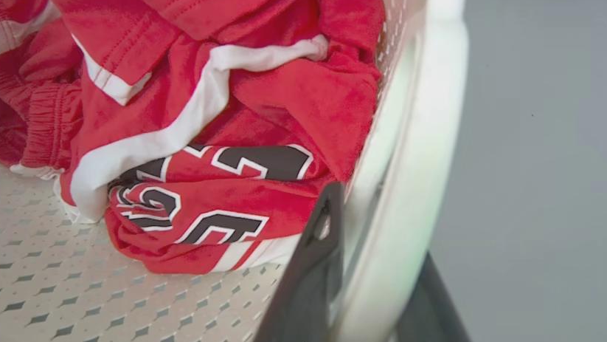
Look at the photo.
measured depth of the surface at (526, 209): 15.6 inches
measured depth of the surface at (515, 129): 16.1 inches
measured depth of the surface at (494, 301): 15.3 inches
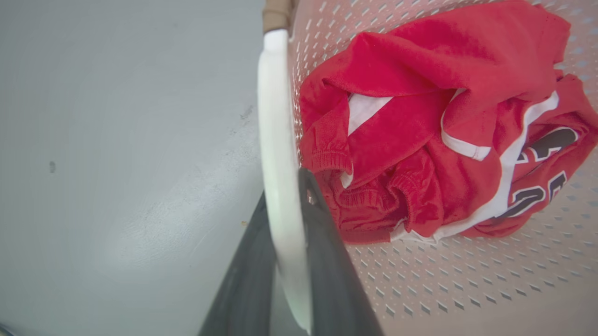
measured depth of the surface at (132, 41): 11.5 inches
measured depth of the surface at (454, 200): 8.0 inches
measured depth of the surface at (473, 37): 6.4 inches
